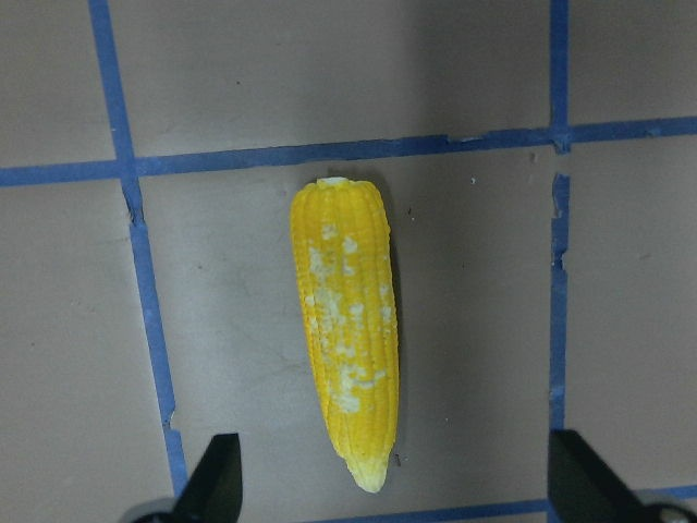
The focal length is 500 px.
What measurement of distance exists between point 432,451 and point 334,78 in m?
0.23

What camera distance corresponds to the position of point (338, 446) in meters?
0.27

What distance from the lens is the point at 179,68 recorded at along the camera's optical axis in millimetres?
255

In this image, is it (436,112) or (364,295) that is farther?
(436,112)

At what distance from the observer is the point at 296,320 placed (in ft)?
0.95

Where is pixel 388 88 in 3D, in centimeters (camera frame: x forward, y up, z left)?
(26.2, 8.9, -1.8)

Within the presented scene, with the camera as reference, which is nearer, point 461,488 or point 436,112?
point 436,112

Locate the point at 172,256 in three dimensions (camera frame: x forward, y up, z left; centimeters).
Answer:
(27.8, 0.2, 9.9)

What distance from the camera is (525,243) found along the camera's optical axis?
28.5 cm

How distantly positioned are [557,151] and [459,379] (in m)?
0.14

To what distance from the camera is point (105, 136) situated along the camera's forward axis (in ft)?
0.86

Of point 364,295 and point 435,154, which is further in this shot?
point 435,154

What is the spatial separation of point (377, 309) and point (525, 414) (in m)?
0.13

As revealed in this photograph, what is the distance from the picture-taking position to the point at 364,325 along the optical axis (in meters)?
0.25

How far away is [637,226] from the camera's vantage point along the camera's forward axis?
11.22 inches

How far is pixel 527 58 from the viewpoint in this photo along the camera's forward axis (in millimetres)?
261

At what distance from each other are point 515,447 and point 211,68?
28.2cm

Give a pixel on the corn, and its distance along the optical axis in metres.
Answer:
(343, 328), 0.247 metres
